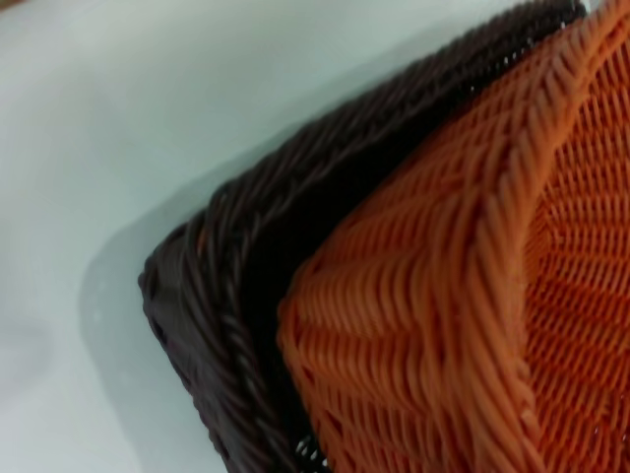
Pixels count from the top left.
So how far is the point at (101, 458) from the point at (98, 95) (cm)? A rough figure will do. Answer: Roughly 15 cm.
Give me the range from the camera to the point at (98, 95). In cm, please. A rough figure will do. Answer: Roughly 24 cm.
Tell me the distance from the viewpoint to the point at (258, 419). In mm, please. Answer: Roughly 188 mm.
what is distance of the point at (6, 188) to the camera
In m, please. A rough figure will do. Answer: Roughly 0.22 m.
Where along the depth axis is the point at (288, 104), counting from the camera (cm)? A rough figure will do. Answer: Roughly 30 cm.
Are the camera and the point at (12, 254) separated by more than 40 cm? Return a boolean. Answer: False
